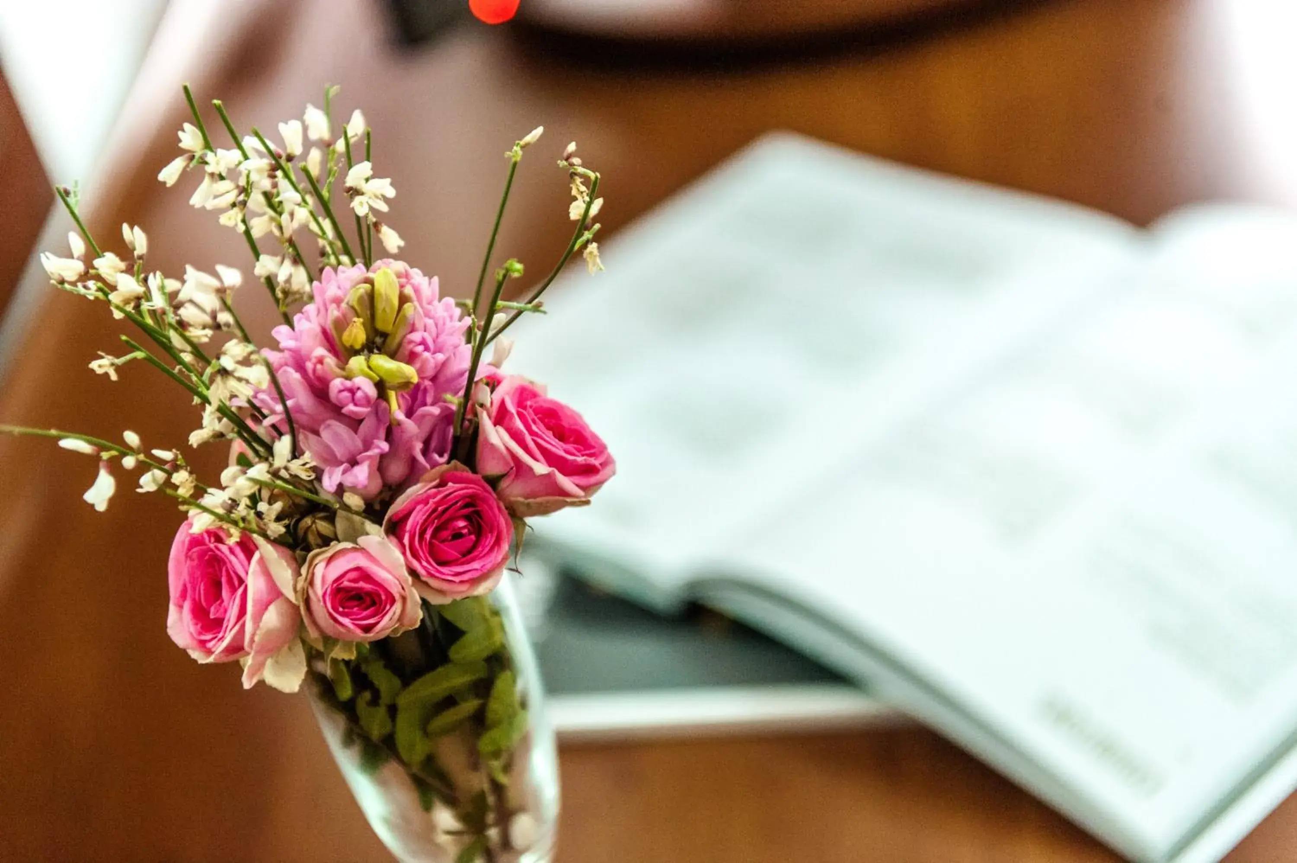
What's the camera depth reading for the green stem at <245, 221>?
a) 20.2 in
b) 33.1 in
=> a
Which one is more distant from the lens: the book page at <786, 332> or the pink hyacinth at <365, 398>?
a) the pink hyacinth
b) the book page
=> b
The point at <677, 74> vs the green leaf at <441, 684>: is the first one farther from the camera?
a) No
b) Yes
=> b
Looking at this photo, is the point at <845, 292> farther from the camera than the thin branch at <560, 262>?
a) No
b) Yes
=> b
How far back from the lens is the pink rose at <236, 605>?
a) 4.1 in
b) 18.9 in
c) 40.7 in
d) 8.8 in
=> b
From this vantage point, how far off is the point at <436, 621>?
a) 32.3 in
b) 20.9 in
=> b
